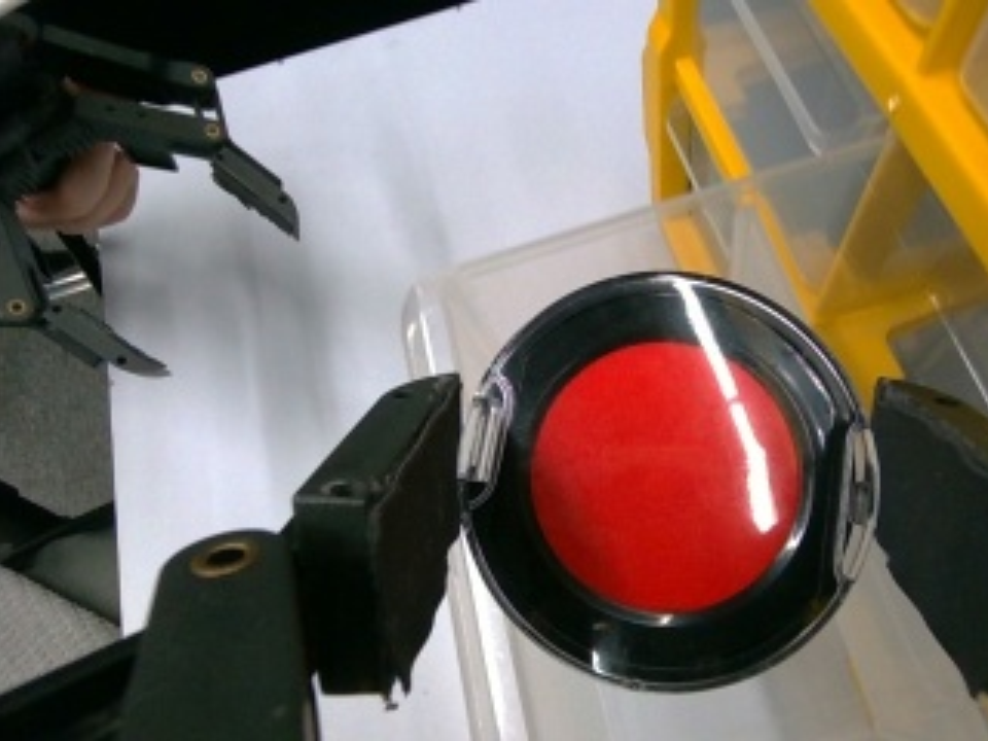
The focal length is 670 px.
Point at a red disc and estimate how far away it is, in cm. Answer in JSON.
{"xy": [665, 458], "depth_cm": 9.5}
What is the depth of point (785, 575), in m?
0.092
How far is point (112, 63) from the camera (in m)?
0.245
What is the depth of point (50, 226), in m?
0.281
